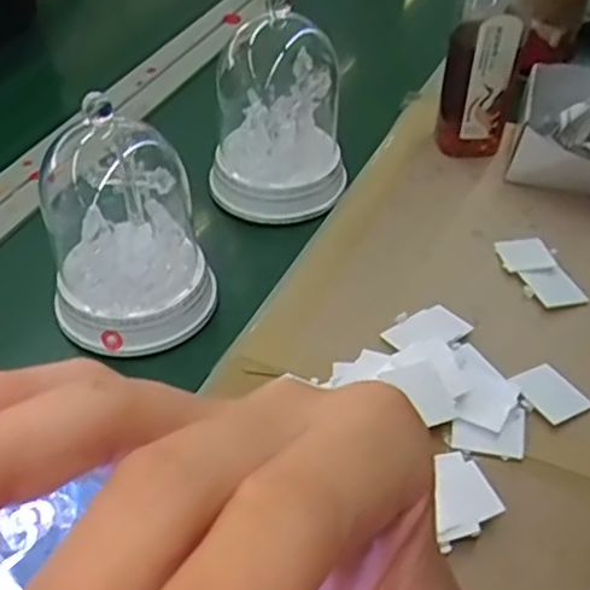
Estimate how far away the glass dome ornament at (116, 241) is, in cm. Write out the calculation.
Endpoints: (99, 92), (138, 358)
Actual span ≈ 23.6 cm
Apparent span = √((138 - 99)² + (358 - 92)²) = 269 px
Focal length ≈ 710 px
Distance = focal length · actual span / apparent span = 710 · 23.6 / 269 = 62.3 cm
